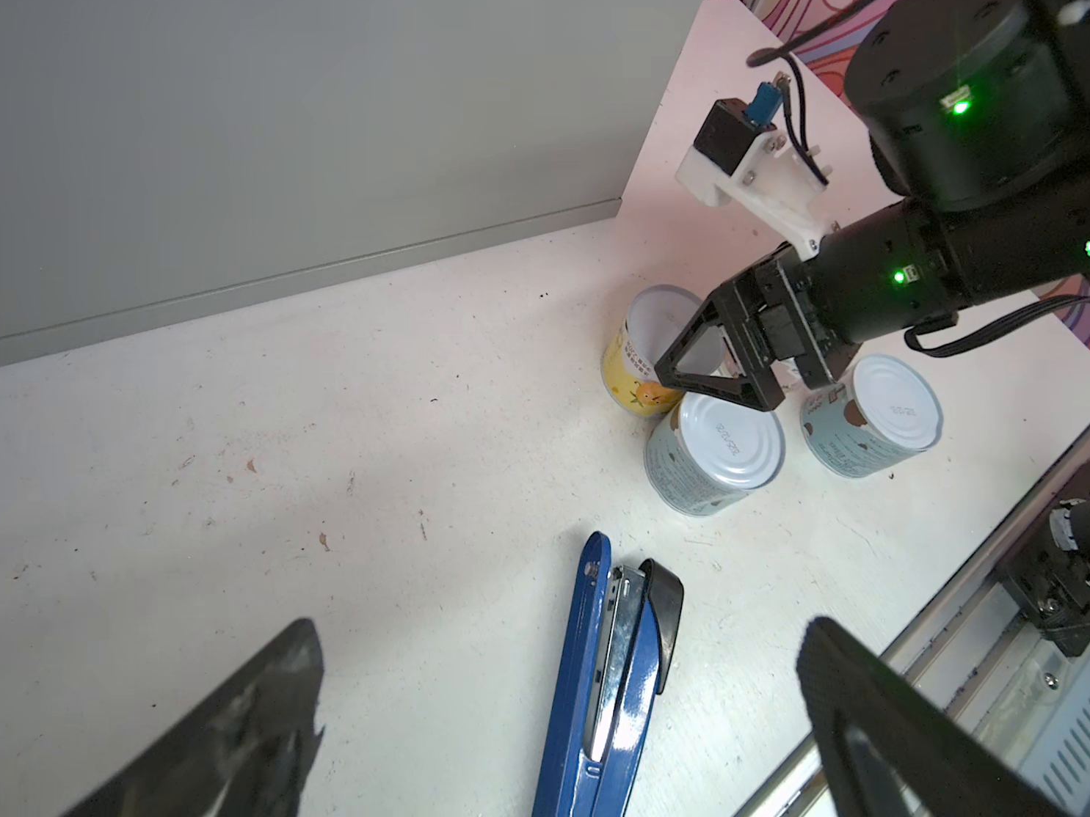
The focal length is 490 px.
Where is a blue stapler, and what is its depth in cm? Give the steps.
Location: (623, 623)
Endpoints: (558, 672), (661, 692)
Span in the image = √((661 - 558)² + (692 - 672)²) = 105 px
Real span ≈ 5.8 cm
Distance = focal length · real span / span in the image = 490 · 5.8 / 105 = 27.1 cm
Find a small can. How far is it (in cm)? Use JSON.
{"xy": [873, 421], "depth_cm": 35.5}
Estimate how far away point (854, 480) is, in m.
0.40
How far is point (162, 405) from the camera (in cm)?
30.6
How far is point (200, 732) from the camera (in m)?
0.07
